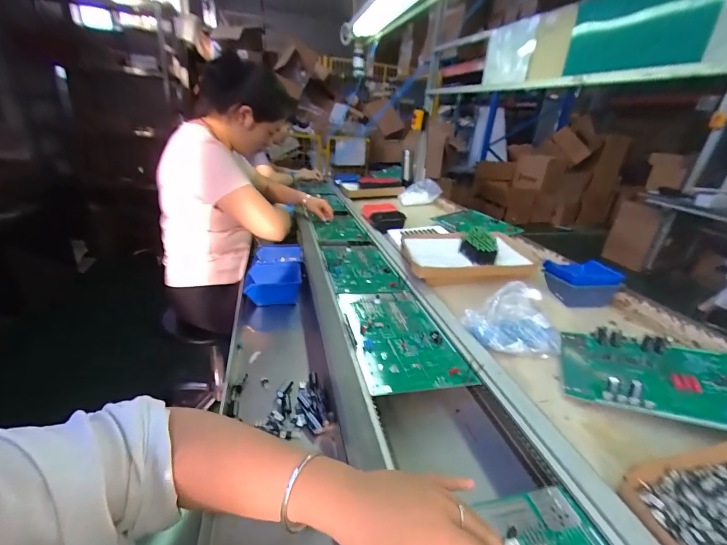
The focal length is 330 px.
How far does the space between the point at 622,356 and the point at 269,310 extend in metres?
0.732

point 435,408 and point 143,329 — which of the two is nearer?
point 435,408

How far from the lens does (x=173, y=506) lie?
27.5 cm

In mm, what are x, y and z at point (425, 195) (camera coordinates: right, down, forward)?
(326, -404, 1749)

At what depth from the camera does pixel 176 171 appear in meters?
1.027

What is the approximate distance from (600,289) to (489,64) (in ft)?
4.731

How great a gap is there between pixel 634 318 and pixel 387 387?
24.10 inches

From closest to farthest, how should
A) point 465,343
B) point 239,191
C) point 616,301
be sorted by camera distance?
point 465,343, point 616,301, point 239,191

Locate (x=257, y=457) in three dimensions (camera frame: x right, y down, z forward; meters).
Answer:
(-0.089, 0.155, 0.281)

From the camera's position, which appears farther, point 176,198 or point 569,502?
point 176,198

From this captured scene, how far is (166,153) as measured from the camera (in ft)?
3.378

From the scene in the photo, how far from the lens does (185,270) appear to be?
105.0 centimetres

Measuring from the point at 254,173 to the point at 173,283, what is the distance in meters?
0.584

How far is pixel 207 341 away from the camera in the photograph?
3.708 ft

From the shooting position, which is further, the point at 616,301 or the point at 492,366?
the point at 616,301

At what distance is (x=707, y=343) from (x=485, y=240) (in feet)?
1.568

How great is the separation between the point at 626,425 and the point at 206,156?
1122 mm

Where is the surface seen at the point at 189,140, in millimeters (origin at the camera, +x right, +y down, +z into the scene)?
(-525, -398, 1006)

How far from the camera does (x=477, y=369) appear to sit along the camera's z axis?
528mm

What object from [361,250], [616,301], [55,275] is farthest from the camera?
[55,275]

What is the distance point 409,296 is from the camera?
0.804 metres

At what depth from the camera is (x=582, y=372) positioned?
21.90 inches

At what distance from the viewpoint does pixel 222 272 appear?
107.1 centimetres
